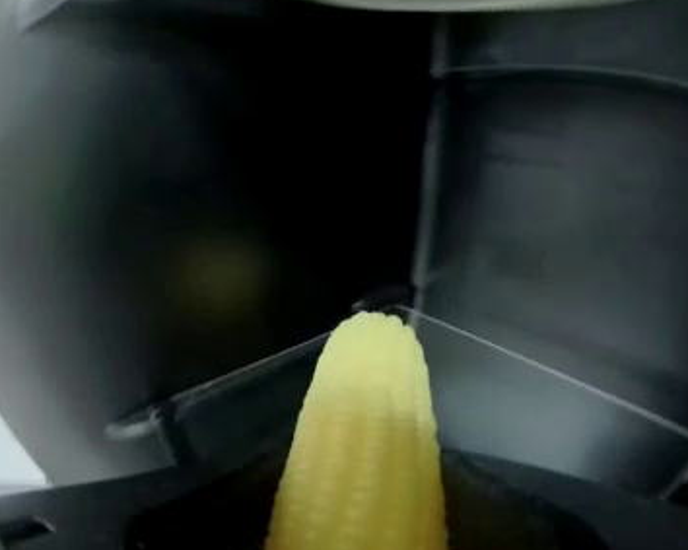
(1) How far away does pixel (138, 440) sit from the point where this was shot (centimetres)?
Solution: 13.9
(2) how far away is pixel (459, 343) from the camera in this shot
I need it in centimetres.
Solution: 25.1
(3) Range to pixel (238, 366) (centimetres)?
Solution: 18.4
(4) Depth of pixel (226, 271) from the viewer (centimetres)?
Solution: 16.3
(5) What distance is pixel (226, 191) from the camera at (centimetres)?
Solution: 15.0
